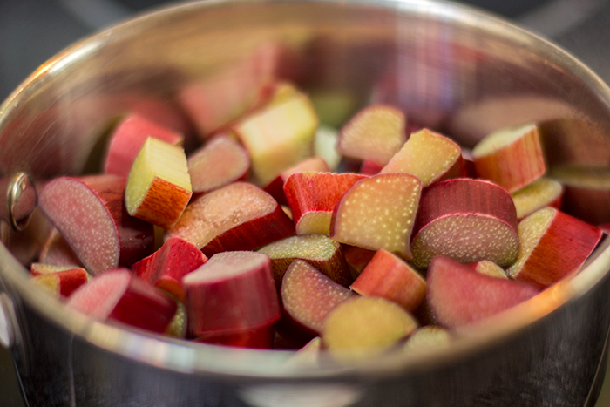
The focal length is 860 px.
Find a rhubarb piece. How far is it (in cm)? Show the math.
Pixel: (233, 220)
Opposite edges: (166, 233), (286, 215)
Apparent span = √((286 − 166)² + (233 − 215)²) = 121 px
Real span ≈ 3.3 cm
Depth = focal length × real span / apparent span = 860 × 3.3 / 121 = 23.5 cm
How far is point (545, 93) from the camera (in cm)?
25.2
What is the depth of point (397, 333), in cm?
19.6
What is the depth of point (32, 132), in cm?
24.3
